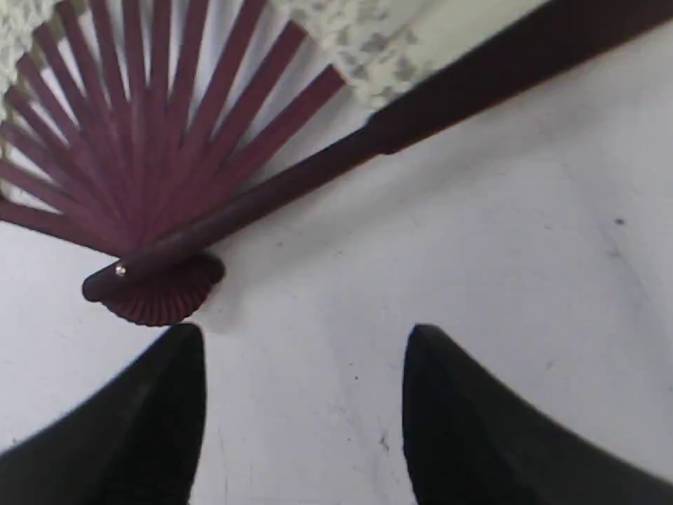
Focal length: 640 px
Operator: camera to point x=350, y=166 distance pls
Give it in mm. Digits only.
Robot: 184
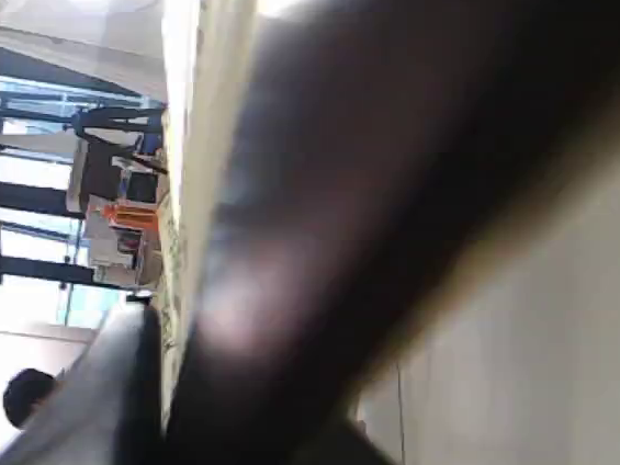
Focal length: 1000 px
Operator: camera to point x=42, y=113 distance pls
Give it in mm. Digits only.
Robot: 4570
